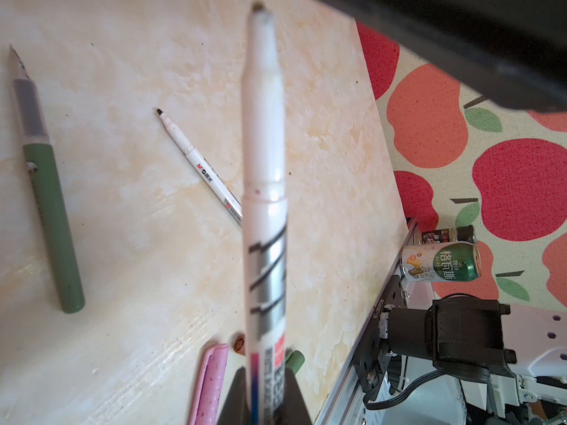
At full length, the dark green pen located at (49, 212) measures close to 12.8 cm.
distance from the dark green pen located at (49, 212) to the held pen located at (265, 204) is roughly 13.1 cm
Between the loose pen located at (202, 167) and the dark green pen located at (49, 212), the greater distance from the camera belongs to the loose pen.
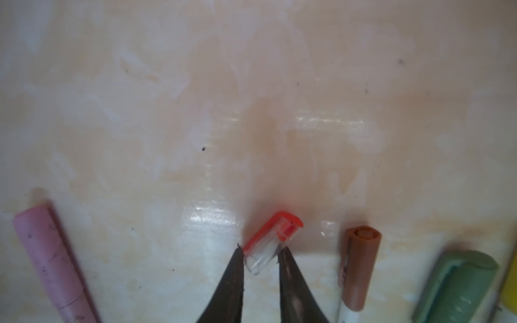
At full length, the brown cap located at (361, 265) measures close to 4.2 cm.
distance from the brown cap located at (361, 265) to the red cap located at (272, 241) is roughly 4.3 cm
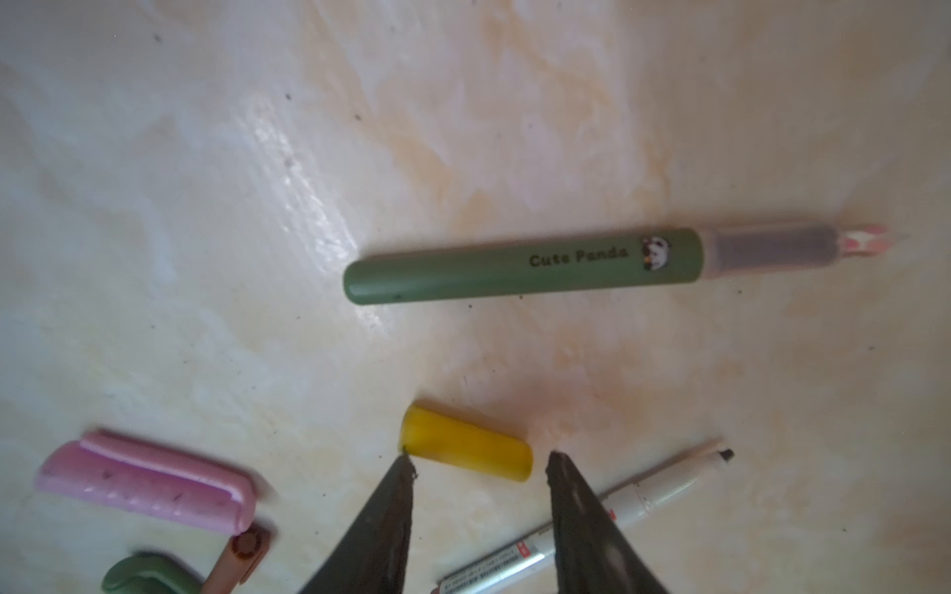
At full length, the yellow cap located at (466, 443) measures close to 4.3 cm.
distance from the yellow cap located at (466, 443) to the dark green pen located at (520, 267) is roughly 5.7 cm
